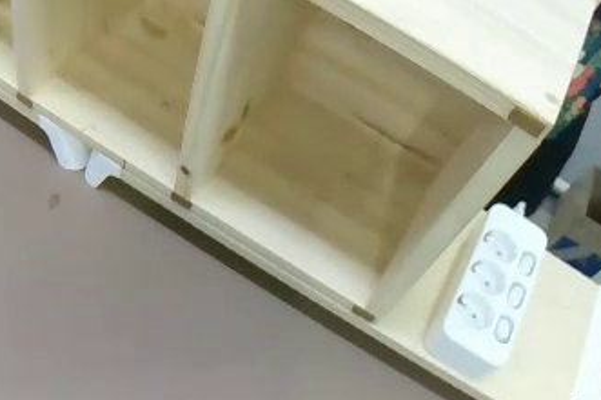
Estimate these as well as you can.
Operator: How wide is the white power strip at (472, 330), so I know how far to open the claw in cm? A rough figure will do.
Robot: 7
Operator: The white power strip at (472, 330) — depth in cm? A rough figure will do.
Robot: 57
